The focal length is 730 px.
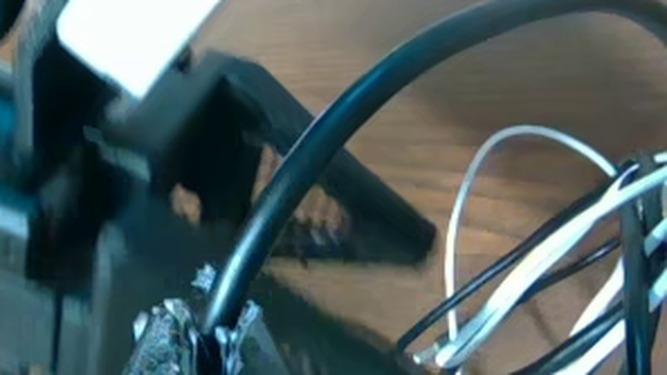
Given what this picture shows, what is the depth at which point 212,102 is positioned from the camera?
8.09 inches

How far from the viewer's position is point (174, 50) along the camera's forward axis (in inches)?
5.68

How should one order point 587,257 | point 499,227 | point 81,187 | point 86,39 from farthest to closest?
point 499,227, point 587,257, point 81,187, point 86,39

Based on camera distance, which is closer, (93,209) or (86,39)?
(86,39)

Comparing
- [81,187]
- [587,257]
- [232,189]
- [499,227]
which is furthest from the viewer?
[499,227]

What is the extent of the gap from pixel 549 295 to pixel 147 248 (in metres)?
0.247

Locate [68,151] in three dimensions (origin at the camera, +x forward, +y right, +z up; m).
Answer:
(0.172, -0.065, 0.008)

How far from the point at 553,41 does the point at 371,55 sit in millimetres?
112

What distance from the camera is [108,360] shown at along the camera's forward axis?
0.157m

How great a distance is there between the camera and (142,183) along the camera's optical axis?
17.3 cm

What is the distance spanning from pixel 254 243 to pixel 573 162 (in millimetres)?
315

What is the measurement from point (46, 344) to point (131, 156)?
48 mm

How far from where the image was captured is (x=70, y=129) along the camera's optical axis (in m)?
0.173

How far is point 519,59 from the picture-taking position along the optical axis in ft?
1.378

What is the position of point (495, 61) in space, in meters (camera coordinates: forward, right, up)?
(0.427, 0.088, 0.071)

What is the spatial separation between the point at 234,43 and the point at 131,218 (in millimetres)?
409

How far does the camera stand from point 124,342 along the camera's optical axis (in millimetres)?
157

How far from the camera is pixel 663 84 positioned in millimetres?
375

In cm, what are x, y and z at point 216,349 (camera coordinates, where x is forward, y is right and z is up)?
(8.6, -1.4, -1.9)

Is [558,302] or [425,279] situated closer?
[558,302]

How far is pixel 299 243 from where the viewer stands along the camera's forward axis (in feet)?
0.758

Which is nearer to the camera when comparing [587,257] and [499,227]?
[587,257]

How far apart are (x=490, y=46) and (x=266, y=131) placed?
9.92 inches
